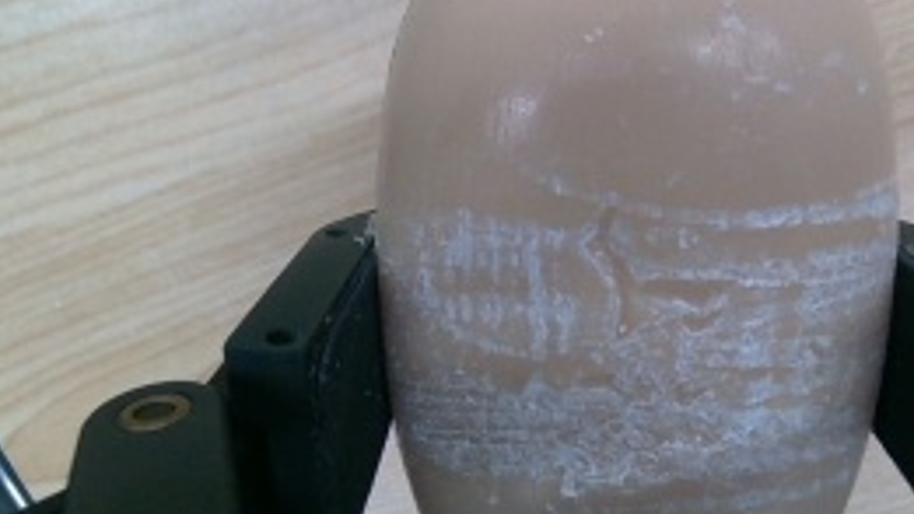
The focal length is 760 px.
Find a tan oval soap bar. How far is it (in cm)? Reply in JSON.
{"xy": [635, 204], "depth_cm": 6.3}
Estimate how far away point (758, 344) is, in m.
0.067
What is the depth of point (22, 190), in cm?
15.5
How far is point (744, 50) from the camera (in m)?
0.063
